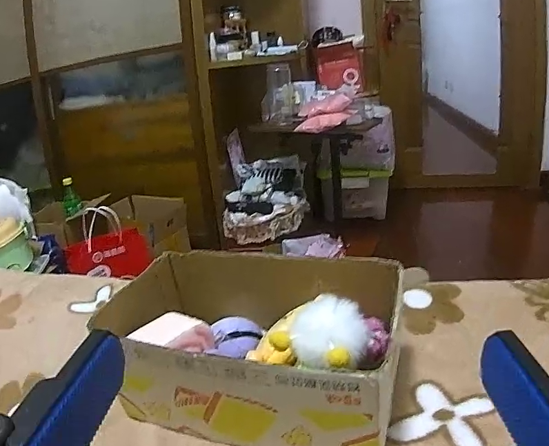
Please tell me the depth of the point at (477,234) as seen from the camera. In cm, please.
159.5
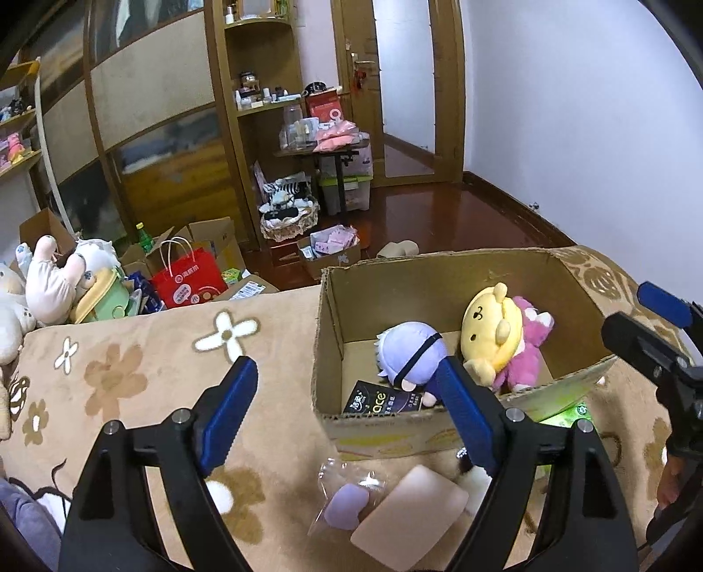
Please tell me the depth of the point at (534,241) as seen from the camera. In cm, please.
128.8
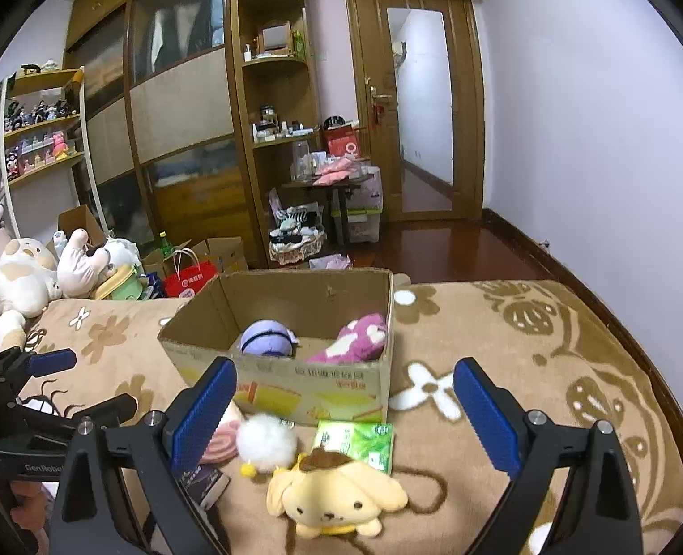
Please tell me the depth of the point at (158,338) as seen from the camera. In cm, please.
25.0
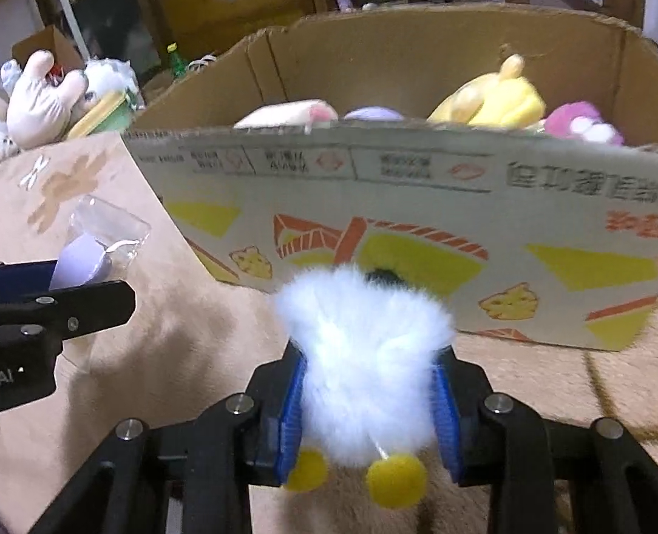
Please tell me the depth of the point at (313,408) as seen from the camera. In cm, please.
9.7
